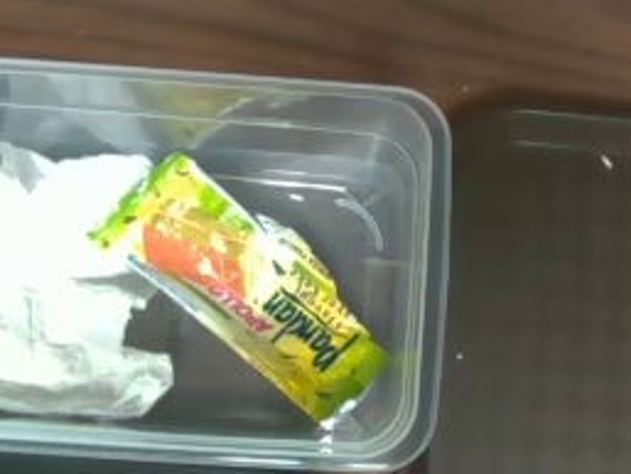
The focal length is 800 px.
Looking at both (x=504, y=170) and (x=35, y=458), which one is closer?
(x=35, y=458)

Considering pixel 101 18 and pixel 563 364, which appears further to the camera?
pixel 101 18

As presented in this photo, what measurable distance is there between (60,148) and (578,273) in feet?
0.782

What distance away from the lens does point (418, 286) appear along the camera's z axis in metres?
0.277

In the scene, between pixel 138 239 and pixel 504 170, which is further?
pixel 504 170

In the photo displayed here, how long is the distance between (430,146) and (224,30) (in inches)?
6.63

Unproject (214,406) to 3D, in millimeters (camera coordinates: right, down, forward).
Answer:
(-45, 77, 357)

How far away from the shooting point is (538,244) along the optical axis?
373 mm

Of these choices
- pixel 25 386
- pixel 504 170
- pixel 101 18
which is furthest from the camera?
pixel 101 18

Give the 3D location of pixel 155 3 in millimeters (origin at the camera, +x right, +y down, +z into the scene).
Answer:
(-78, -114, 410)

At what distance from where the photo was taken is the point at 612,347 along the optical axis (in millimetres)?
361

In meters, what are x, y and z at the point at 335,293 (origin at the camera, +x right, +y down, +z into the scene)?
(0.009, 0.026, 0.354)

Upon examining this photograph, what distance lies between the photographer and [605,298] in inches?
14.42

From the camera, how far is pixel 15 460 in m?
0.358

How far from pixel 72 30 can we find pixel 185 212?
0.123 meters

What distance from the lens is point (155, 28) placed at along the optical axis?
407mm

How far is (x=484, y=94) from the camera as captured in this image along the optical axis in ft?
1.289

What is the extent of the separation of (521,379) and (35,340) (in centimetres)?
21.7

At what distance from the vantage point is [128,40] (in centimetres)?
40.6

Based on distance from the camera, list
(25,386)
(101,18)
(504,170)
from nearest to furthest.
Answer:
(25,386) < (504,170) < (101,18)

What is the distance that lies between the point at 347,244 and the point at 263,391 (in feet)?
0.255

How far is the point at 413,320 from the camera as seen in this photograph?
0.275 m

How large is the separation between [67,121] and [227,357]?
121 millimetres
